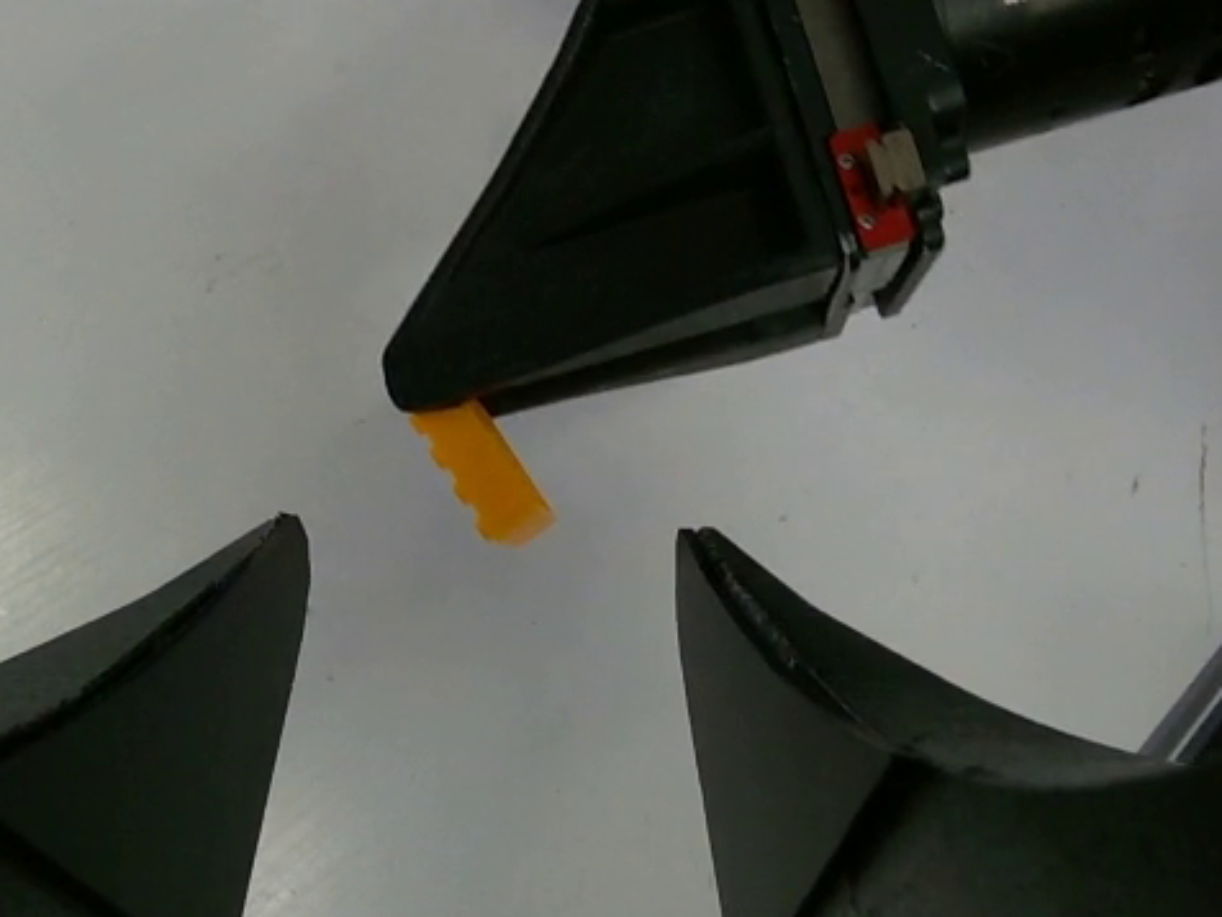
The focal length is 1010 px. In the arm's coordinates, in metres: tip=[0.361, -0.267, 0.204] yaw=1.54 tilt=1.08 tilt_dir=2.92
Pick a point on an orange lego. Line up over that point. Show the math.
Orange lego: pixel (483, 473)
Spot straight below the gripper: (308, 563)
Offset right in the image: about 0.010 m
Offset up in the image: about 0.014 m
Image right, in the arm's axes = (cos(yaw), sin(yaw)) = (cos(1.54), sin(1.54)) = (0.031, 1.000)
Image up, in the arm's axes = (-sin(yaw), cos(yaw)) = (-1.000, 0.031)
Move = offset right * image right + offset up * image up = 0.010 * (0.031, 1.000) + 0.014 * (-1.000, 0.031) = (-0.014, 0.010) m
Goal = tip + move = (0.361, -0.267) + (-0.014, 0.010) = (0.347, -0.257) m
Length of the move = sqrt((-0.014)^2 + 0.010^2) = 0.017 m
Lined up before moving (within 0.02 m)? 0.017 < 0.02, so yes
